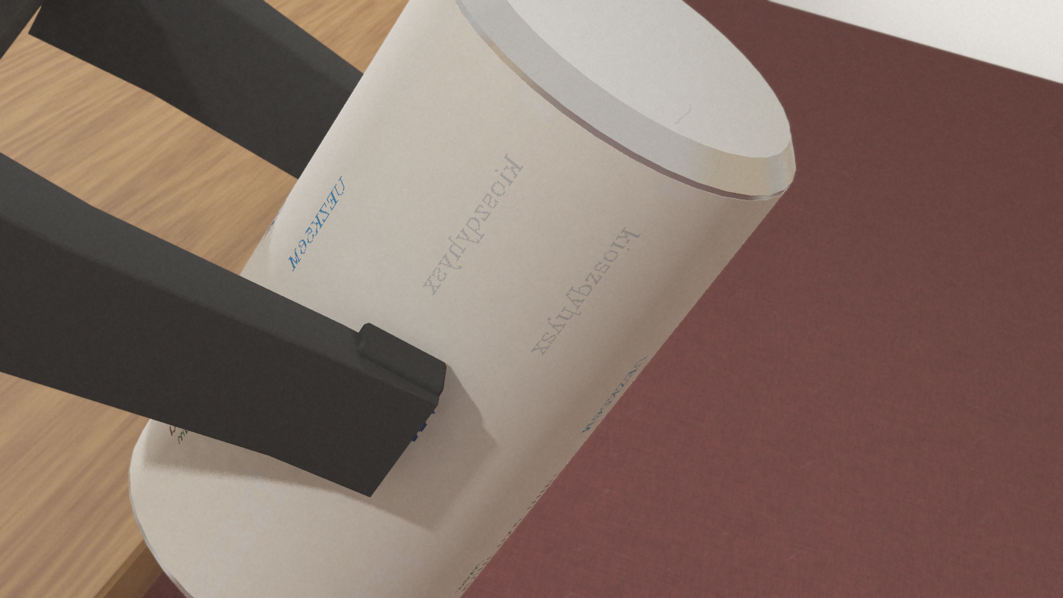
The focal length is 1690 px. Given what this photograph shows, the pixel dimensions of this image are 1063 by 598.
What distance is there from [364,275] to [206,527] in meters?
0.06

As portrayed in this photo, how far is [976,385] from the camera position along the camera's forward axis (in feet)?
8.45

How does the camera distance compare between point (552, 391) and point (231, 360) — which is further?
point (552, 391)

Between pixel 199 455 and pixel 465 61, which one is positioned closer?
pixel 465 61

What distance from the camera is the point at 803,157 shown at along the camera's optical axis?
341.4 centimetres

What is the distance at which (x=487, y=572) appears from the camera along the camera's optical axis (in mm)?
1822

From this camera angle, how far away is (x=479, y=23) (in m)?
0.24

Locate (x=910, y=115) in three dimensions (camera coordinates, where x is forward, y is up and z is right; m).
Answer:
(3.886, 0.421, 0.871)

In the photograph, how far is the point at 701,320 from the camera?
2.56 meters

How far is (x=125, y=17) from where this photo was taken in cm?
31.0

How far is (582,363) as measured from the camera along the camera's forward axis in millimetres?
263

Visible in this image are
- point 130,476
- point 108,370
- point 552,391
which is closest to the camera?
point 108,370

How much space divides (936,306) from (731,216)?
2663 mm

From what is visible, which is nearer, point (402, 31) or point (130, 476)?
point (402, 31)

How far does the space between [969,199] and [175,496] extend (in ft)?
10.75

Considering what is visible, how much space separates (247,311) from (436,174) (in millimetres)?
34

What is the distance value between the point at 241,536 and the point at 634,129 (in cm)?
9.9

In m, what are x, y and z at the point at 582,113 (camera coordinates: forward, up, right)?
(0.238, 0.026, 0.007)

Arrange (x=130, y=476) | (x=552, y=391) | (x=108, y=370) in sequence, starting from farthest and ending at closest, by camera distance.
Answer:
(x=130, y=476)
(x=552, y=391)
(x=108, y=370)

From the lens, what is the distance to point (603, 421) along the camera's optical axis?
2.19m

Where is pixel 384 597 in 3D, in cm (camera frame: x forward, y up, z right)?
(28.8, -5.1, -2.5)

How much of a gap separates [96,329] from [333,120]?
0.297 ft

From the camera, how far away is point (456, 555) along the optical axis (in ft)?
0.94
